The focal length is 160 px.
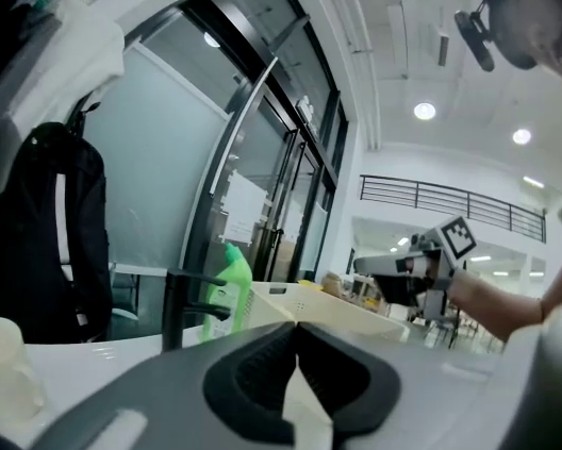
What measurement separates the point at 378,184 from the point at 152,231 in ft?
15.60

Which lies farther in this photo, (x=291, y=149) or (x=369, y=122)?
(x=369, y=122)

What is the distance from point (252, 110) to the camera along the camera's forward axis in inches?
48.35

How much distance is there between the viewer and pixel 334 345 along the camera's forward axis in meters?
0.07

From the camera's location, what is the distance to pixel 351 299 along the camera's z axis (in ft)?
6.02

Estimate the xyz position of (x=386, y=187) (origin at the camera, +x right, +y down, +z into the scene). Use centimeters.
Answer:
(283.8, -107.0, 382.4)

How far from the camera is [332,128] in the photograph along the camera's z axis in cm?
280.4

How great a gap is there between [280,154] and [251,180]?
543 millimetres

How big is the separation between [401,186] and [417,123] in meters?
1.78

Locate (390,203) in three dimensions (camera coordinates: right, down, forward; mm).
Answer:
(2837, -615, 3692)

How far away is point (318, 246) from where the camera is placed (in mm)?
3111

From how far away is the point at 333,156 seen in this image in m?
3.40

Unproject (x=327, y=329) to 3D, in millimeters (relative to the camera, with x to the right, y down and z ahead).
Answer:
(29, 66, 87)

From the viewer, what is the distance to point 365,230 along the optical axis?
14.465 feet

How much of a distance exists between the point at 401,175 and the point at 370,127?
60.83 inches

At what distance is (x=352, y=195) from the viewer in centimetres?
368.9

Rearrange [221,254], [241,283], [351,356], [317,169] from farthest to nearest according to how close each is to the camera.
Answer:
[317,169] > [221,254] > [241,283] > [351,356]

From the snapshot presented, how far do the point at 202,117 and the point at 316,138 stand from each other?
1.65 m

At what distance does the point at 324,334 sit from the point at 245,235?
1435 mm

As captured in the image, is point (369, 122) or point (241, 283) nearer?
point (241, 283)

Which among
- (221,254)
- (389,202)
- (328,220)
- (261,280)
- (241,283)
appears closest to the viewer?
(241,283)

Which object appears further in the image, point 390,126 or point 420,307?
point 390,126

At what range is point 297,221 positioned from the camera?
2260 millimetres
